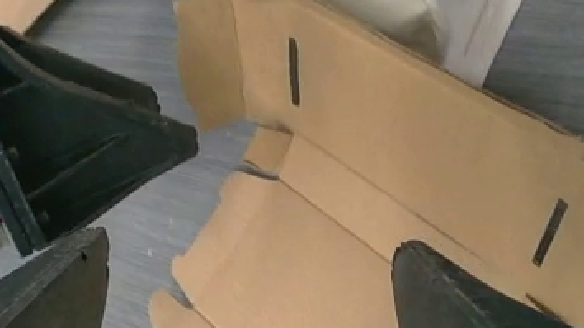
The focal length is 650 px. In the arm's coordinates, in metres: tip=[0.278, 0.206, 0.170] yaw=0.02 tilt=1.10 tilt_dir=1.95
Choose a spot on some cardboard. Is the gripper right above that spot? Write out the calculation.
Cardboard: pixel (376, 154)
Spot straight below the gripper: (460, 248)
Offset right in the picture ~ -0.029 m
Offset up in the picture ~ 0.041 m
Picture right, in the arm's axes = (cos(yaw), sin(yaw)) = (cos(0.02), sin(0.02)) = (1.000, 0.020)
Picture up, in the arm's axes = (-sin(yaw), cos(yaw)) = (-0.020, 1.000)
Move = offset right * picture right + offset up * picture up = -0.029 * (1.000, 0.020) + 0.041 * (-0.020, 1.000) = (-0.030, 0.040) m
New position = tip + move = (0.278, 0.206) + (-0.030, 0.040) = (0.248, 0.246) m
Distance to move = sqrt((-0.030)**2 + 0.040**2) = 0.050 m
Lined up (within 0.02 m)? 0.050 >= 0.02, so no
